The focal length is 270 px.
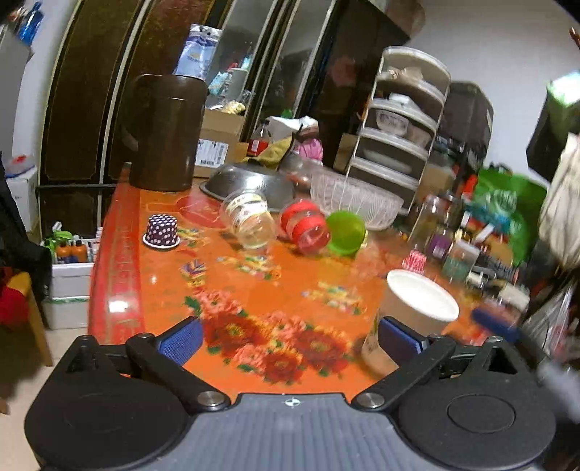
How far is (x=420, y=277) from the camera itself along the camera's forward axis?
0.224 meters

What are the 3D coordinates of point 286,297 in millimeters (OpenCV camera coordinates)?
(-3, 45, 294)

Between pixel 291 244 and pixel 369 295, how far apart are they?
6.01 inches

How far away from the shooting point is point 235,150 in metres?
0.710

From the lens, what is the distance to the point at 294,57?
1075 millimetres

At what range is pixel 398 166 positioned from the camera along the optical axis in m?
0.721

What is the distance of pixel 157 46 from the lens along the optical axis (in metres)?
0.731

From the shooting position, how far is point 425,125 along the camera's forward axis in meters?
0.641

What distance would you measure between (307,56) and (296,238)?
122.5 cm

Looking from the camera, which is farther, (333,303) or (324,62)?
(324,62)

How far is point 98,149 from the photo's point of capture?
838 mm

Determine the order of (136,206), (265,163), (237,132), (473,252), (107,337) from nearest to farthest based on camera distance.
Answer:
(107,337) < (136,206) < (473,252) < (237,132) < (265,163)

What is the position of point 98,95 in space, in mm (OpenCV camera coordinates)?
(-751, -637, 719)

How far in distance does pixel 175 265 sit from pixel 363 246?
37.0cm

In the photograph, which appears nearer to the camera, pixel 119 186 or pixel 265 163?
pixel 119 186

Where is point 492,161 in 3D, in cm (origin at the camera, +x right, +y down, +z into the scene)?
(106.9, -50.1, 105.1)

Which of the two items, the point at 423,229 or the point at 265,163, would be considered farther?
the point at 265,163

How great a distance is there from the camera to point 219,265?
31.4cm

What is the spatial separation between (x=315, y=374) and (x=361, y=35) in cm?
170.4

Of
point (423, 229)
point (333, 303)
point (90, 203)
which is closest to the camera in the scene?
point (333, 303)

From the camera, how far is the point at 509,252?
30.66 inches

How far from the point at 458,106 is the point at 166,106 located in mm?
1188

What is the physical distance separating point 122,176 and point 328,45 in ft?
4.081
